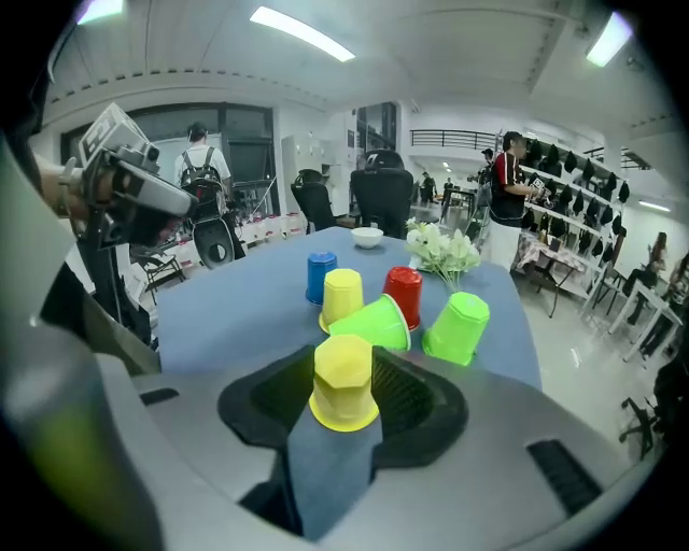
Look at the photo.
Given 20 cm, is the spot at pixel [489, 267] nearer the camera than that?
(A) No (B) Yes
(A)
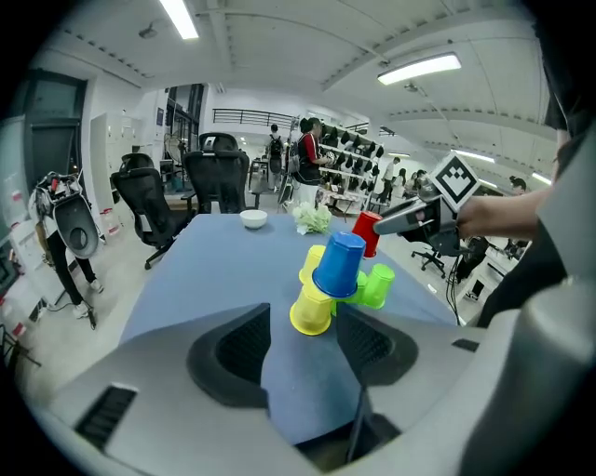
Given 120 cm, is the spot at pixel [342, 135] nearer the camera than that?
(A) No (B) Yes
(A)
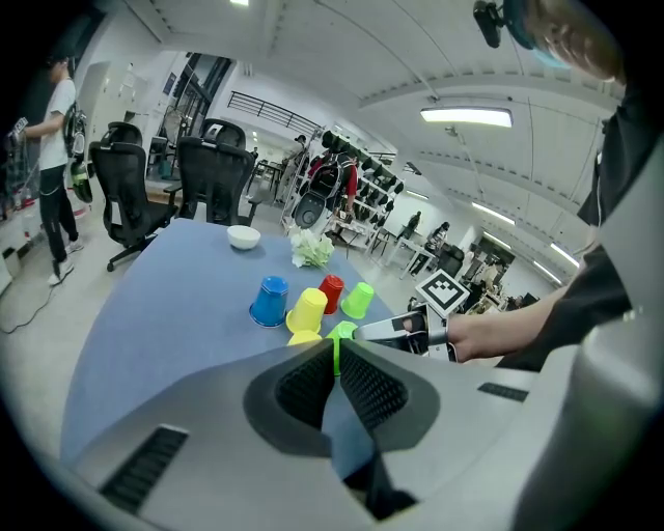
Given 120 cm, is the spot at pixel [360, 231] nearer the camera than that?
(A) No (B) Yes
(A)
